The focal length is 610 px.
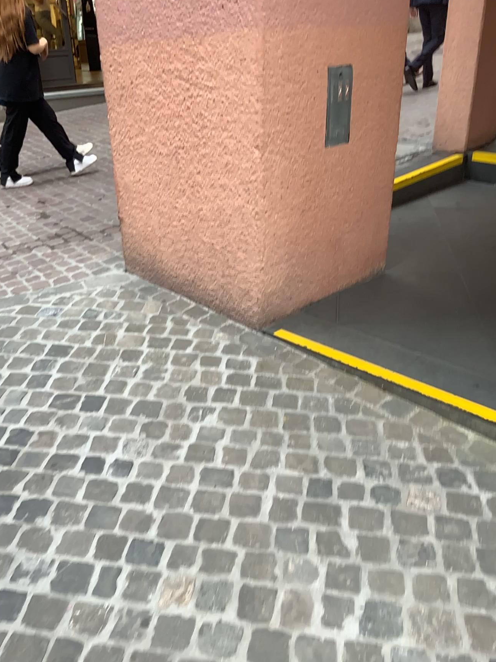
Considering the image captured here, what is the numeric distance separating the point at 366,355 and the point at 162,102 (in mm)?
1352

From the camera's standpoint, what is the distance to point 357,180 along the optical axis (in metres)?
2.79

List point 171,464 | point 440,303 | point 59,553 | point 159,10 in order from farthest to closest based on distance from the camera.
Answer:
point 440,303, point 159,10, point 171,464, point 59,553

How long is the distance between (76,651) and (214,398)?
100 cm

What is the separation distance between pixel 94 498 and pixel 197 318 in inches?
43.5

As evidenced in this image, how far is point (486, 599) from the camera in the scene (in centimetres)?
155

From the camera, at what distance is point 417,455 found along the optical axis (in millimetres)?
1984

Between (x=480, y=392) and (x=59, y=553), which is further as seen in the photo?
(x=480, y=392)

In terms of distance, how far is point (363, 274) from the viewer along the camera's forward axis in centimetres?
308

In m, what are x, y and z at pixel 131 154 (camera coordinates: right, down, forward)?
(-0.55, -0.83, 2.87)

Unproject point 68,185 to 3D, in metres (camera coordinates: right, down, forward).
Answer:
(-1.46, -1.18, 4.94)

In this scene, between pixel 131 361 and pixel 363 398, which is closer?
pixel 363 398

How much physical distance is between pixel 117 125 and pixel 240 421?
5.14 ft

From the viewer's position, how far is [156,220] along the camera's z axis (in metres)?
2.87

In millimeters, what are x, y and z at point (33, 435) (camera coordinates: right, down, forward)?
(-744, 363, 2111)

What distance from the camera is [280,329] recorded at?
2.66m

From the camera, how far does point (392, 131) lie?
2.82m

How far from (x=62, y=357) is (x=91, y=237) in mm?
1410

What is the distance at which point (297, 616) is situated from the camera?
1515 millimetres

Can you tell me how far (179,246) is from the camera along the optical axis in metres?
2.80

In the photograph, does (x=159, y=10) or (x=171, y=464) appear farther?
(x=159, y=10)

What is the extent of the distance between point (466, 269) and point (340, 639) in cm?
224

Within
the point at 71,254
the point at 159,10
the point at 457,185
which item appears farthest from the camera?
the point at 457,185
